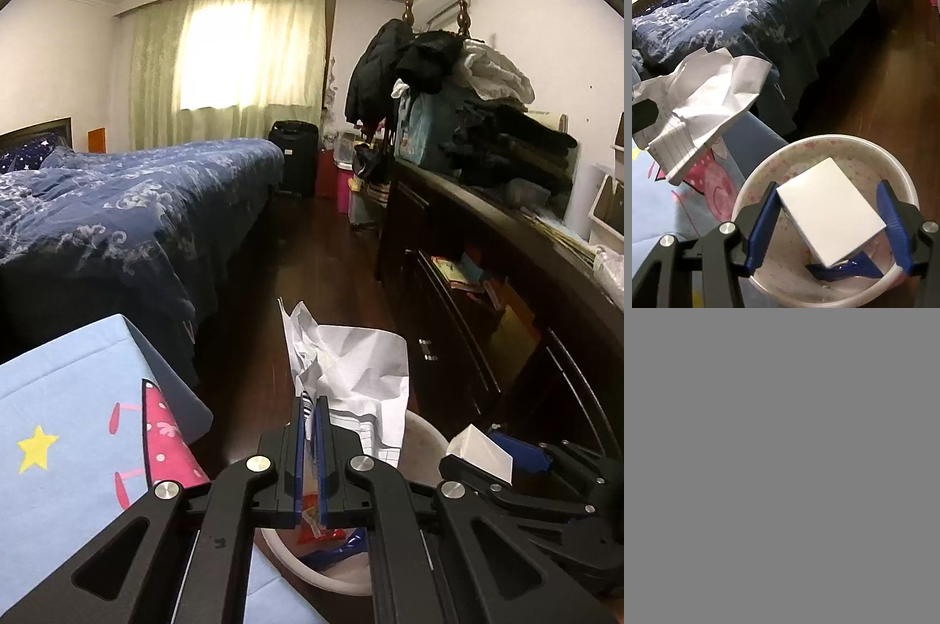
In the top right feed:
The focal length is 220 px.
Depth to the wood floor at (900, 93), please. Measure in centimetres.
Looks like 86.3 centimetres.
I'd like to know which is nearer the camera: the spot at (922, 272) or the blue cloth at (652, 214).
The spot at (922, 272), I think.
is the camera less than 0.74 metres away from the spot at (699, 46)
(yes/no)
Yes.
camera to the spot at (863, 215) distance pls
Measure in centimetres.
9.7 centimetres.
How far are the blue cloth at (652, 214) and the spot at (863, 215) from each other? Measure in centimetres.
21.8 centimetres or so.
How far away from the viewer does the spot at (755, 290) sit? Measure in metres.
Looks like 0.247 metres.
